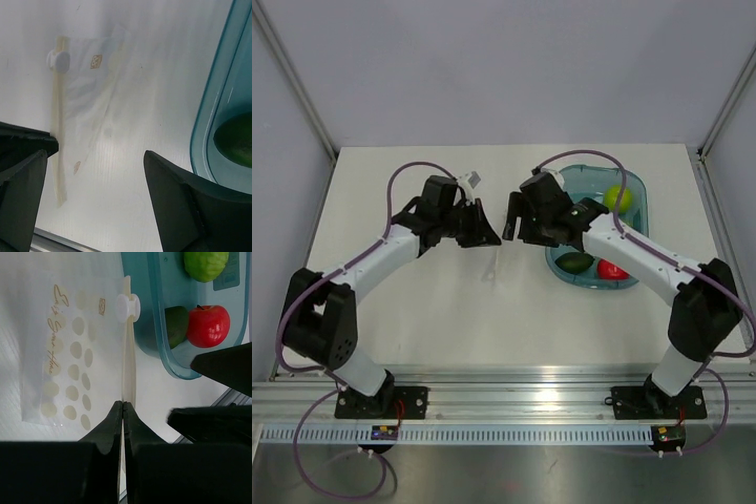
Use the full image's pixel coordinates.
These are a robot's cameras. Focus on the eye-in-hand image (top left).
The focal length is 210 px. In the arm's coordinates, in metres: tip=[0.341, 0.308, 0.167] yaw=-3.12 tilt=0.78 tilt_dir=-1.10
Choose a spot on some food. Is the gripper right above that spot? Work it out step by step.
Food: at (241, 140)
Going straight down, the gripper lands at: (140, 123)
Gap right in the image ≈ 0.111 m
Gap up in the image ≈ -0.002 m
Image right, in the arm's axes = (cos(yaw), sin(yaw)) = (cos(-3.12), sin(-3.12)) = (-1.000, -0.022)
Image up, in the arm's axes = (-sin(yaw), cos(yaw)) = (0.022, -1.000)
Move = gap right × image right + gap up × image up = 0.111 × (-1.000, -0.022) + (-0.002) × (0.022, -1.000) = (-0.111, 0.000) m
Target = tip + move = (0.341, 0.308) + (-0.111, 0.000) = (0.230, 0.308) m
Length of the move = √((-0.111)² + 0.000²) = 0.111 m
Lined up (within 0.02 m)? 0.111 ≥ 0.02, so no
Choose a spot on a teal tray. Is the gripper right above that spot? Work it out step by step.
Teal tray: at (205, 116)
Going straight down, the gripper lands at: (140, 123)
Gap right in the image ≈ 0.081 m
Gap up in the image ≈ 0.014 m
Image right, in the arm's axes = (cos(yaw), sin(yaw)) = (cos(-3.12), sin(-3.12)) = (-1.000, -0.022)
Image up, in the arm's axes = (-sin(yaw), cos(yaw)) = (0.022, -1.000)
Move = gap right × image right + gap up × image up = 0.081 × (-1.000, -0.022) + 0.014 × (0.022, -1.000) = (-0.081, -0.016) m
Target = tip + move = (0.341, 0.308) + (-0.081, -0.016) = (0.260, 0.292) m
Length of the move = √((-0.081)² + (-0.016)²) = 0.083 m
Lined up (within 0.02 m)? 0.083 ≥ 0.02, so no
